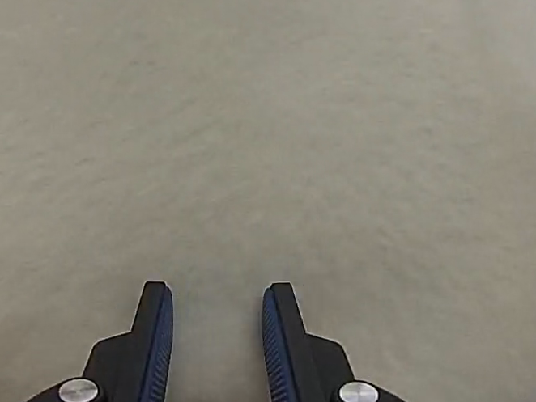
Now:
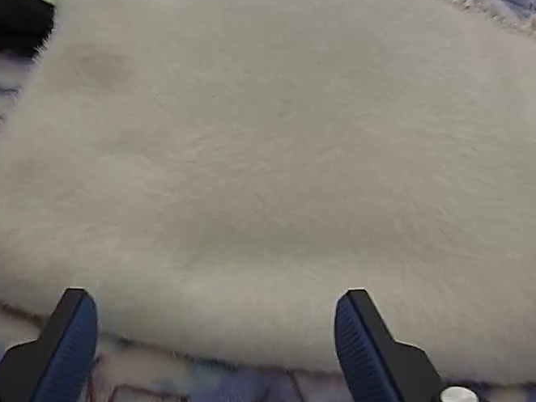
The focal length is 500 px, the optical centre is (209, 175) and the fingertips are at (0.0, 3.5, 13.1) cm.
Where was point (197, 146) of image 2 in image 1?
out of view
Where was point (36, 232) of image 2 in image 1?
out of view
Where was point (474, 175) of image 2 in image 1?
[440, 158]
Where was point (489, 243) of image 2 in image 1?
[469, 273]
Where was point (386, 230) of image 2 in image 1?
[292, 271]
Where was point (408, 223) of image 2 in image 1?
[329, 256]
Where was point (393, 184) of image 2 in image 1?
[304, 184]
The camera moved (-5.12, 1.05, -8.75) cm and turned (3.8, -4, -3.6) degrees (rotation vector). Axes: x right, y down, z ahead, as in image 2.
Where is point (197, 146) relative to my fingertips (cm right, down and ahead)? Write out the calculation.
Same point in image 1: out of view, so can't triangulate
Estimated depth ≈ 23.6 cm
Right of the camera = (x - centre x) · depth / focal length = (197 - 209) · 23.6 / 500 = -0.6 cm
Down from the camera = (y - centre y) · depth / focal length = (146 - 175) · 23.6 / 500 = -1.4 cm
From the fingertips = (right, down, depth) - fingertips = (-0.6, -1.4, 23.6) - (0.0, 3.5, 13.1) = (-0.6, -4.9, 10.5) cm
Is that point where the fingertips would close? no
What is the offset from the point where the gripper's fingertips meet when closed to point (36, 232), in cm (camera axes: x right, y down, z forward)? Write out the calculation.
Same point in image 1: out of view, so can't triangulate
Estimated depth ≈ 19.4 cm
Right of the camera ≈ -7.0 cm
Down from the camera ≈ 2.3 cm
From the fingertips = (right, down, depth) - fingertips = (-7.0, 2.3, 19.4) - (0.0, 3.5, 13.1) = (-7.0, -1.2, 6.3) cm
Is that point where the fingertips would close? no
